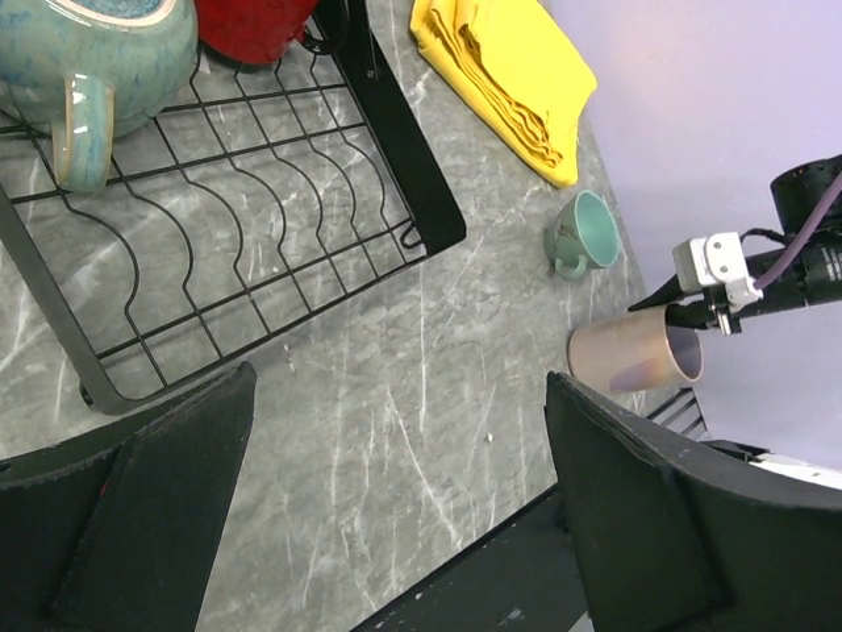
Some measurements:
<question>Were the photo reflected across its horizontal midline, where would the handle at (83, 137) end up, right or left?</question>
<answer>Left</answer>
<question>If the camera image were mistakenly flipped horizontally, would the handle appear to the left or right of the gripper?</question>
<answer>Right</answer>
